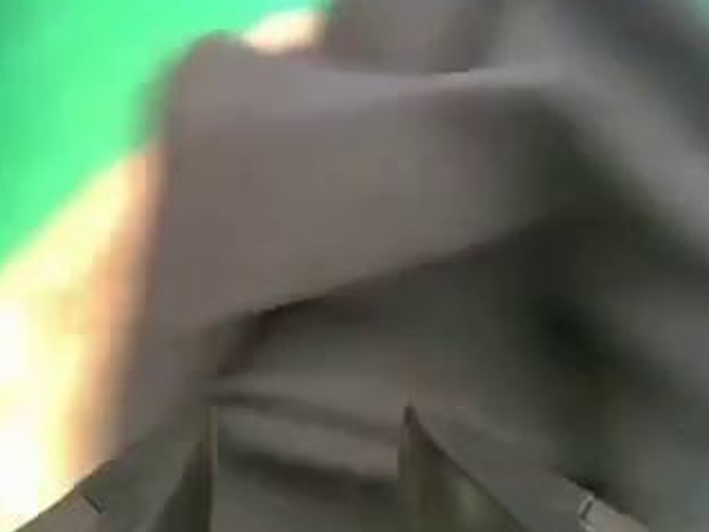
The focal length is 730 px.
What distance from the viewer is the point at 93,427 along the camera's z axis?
0.648ft

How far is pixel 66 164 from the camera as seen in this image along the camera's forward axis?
0.253 m

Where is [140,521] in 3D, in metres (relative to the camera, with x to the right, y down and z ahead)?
(-0.020, 0.024, 0.064)

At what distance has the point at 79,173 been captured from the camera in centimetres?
25.3

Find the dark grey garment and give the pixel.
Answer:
[400, 196]

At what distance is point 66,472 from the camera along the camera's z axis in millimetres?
189

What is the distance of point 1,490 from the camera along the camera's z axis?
0.182m

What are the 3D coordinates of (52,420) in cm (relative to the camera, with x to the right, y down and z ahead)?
(-8.7, 4.5, 19.6)

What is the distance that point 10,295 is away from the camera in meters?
0.214

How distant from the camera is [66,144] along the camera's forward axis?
25.8cm

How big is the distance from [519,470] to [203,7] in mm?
292

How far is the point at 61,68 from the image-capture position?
10.92 inches
